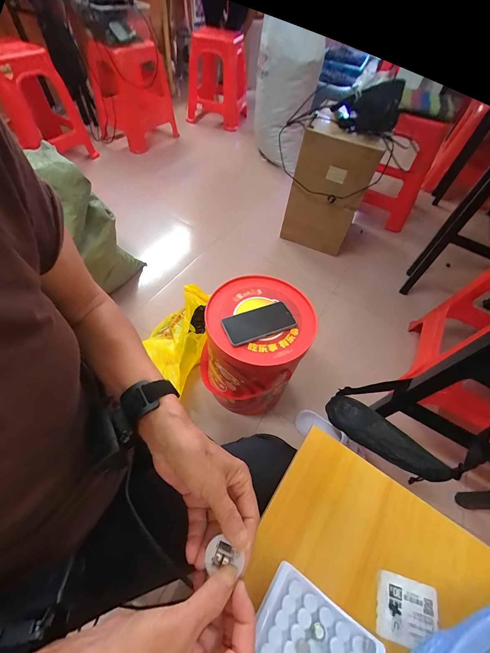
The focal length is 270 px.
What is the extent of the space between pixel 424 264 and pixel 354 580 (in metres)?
1.301

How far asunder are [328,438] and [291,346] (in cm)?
28.1

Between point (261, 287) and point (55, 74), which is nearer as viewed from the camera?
point (261, 287)

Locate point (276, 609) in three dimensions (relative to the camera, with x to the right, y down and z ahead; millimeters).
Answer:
(27, 244, 237)

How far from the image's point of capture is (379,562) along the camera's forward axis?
0.916 feet

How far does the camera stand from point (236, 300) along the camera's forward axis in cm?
66.8

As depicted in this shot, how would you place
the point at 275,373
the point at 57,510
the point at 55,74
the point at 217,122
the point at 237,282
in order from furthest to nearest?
the point at 217,122 > the point at 55,74 > the point at 237,282 > the point at 275,373 > the point at 57,510

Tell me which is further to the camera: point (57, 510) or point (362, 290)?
point (362, 290)

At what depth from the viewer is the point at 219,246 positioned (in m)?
1.689

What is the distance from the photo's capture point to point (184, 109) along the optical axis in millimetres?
2066

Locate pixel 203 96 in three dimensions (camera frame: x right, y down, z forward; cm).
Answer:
(-26.6, -148.9, 178.2)

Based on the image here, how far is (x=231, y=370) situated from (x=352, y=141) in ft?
3.237

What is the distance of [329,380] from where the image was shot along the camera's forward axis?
102.2 cm

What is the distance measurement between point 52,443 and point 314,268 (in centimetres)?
117.8

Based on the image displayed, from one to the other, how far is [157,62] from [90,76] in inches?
13.82

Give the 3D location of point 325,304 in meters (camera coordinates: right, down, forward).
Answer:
(0.364, -0.099, 1.246)

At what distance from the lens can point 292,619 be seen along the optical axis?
234mm

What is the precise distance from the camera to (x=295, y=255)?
1.295m

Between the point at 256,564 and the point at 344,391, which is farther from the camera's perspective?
the point at 344,391

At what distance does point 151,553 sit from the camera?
295mm

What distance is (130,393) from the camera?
0.280 m

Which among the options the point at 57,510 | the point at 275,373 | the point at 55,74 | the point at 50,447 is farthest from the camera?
the point at 55,74

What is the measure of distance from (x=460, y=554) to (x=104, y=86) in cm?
199.6
